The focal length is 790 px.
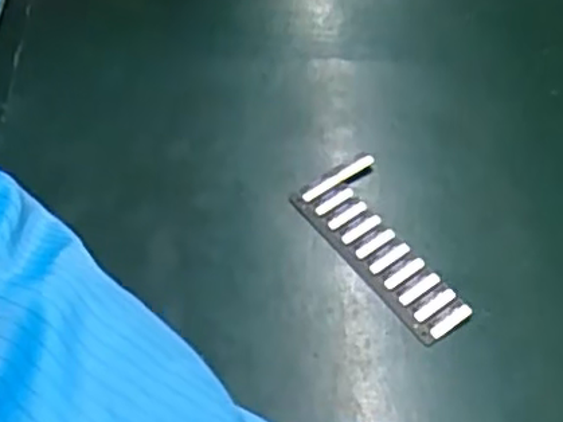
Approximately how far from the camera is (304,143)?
0.389 m

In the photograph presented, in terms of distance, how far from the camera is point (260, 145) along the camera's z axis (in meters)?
0.388

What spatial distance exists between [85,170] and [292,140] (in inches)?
3.83

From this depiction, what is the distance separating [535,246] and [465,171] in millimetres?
55

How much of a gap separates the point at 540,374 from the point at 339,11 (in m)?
0.243

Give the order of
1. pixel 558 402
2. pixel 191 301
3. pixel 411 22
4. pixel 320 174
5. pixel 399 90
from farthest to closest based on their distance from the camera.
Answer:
1. pixel 411 22
2. pixel 399 90
3. pixel 320 174
4. pixel 191 301
5. pixel 558 402

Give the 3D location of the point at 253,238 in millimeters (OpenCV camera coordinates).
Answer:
(-12, 12, 352)

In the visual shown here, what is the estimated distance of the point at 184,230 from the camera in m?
0.360

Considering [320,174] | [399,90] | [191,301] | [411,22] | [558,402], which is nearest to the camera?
[558,402]

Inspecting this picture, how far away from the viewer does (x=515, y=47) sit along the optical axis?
1.466 feet

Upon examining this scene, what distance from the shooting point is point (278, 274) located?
0.343m

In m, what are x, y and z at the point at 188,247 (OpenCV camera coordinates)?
(-0.040, 0.016, 0.354)

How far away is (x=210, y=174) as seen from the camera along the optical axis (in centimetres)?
37.6

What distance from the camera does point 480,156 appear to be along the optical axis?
1.262 ft

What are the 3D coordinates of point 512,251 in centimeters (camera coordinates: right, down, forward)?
(10.2, 1.8, 34.2)

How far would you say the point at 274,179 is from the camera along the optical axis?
375 mm

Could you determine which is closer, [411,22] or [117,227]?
[117,227]

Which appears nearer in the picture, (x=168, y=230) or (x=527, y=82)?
(x=168, y=230)

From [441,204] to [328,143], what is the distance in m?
0.064

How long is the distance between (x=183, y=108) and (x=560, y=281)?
20.2 cm

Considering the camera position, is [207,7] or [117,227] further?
[207,7]

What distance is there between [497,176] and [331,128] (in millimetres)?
84

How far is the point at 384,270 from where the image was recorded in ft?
1.104
